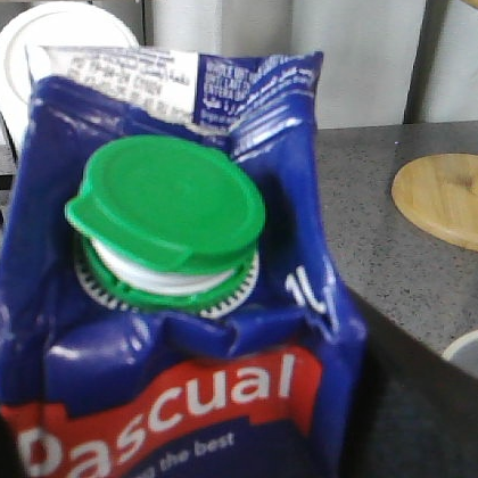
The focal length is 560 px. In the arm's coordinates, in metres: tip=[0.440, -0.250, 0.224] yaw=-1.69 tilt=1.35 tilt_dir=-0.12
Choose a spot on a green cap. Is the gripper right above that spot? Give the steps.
Green cap: pixel (165, 199)
Spot straight below the gripper: (192, 341)
Offset right in the picture ≈ -0.006 m
Offset up in the picture ≈ -0.013 m (measured parallel to the ground, though from here the point appears above the landing spot)
Picture right, in the arm's axes = (cos(yaw), sin(yaw)) = (cos(-1.69), sin(-1.69)) = (-0.119, -0.993)
Picture up, in the arm's axes = (-sin(yaw), cos(yaw)) = (0.993, -0.119)
Move = offset right × picture right + offset up × picture up = -0.006 × (-0.119, -0.993) + (-0.013) × (0.993, -0.119) = (-0.012, 0.008) m
Goal = tip + move = (0.440, -0.250) + (-0.012, 0.008) = (0.428, -0.242) m
Length of the move = √((-0.012)² + 0.008²) = 0.014 m
Lined up (within 0.02 m)? 0.014 < 0.02, so yes
